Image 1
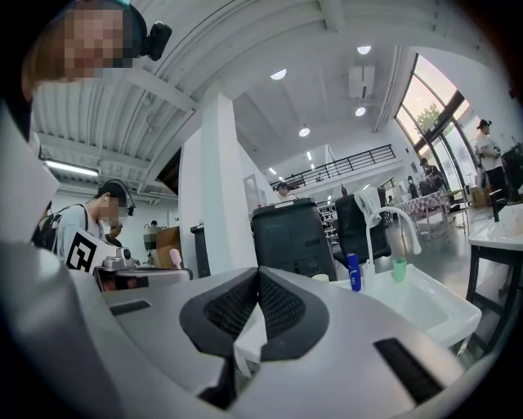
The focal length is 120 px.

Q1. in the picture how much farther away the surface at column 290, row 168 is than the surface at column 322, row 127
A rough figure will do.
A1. roughly 6ft

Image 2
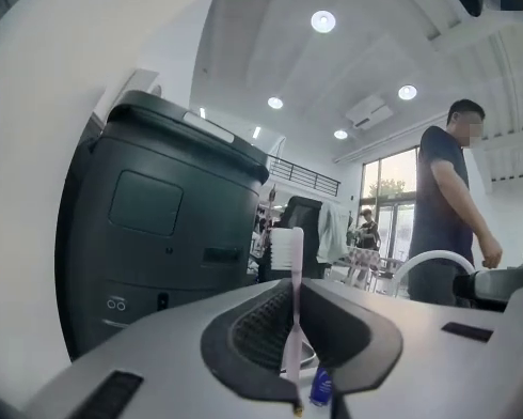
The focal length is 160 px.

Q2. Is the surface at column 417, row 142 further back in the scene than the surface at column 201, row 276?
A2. yes

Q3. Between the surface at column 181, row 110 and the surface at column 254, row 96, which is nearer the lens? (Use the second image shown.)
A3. the surface at column 181, row 110

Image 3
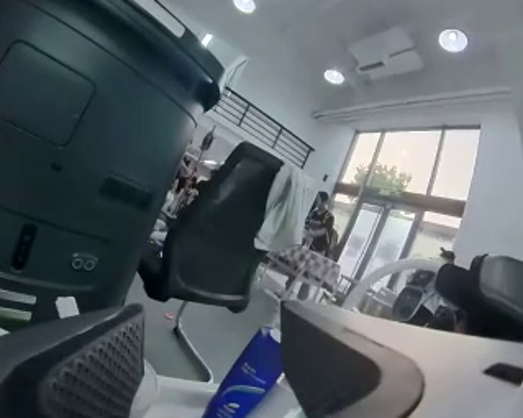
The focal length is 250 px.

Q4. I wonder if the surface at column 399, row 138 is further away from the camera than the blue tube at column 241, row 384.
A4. yes

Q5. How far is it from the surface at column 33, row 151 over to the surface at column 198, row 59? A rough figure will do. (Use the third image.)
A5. roughly 1ft

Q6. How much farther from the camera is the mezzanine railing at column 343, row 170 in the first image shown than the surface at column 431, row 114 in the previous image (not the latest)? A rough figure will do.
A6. 8ft

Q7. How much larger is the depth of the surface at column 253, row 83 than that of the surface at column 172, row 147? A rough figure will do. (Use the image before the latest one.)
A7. roughly 14ft

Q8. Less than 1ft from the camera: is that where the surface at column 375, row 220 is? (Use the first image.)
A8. no

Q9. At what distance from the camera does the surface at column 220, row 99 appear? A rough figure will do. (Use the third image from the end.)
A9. roughly 3ft

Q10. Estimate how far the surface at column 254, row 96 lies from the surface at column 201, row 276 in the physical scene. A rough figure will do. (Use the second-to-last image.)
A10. roughly 20ft

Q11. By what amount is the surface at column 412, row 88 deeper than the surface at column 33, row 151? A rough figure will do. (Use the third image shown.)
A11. roughly 15ft

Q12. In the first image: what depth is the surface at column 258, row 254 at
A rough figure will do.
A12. roughly 3ft

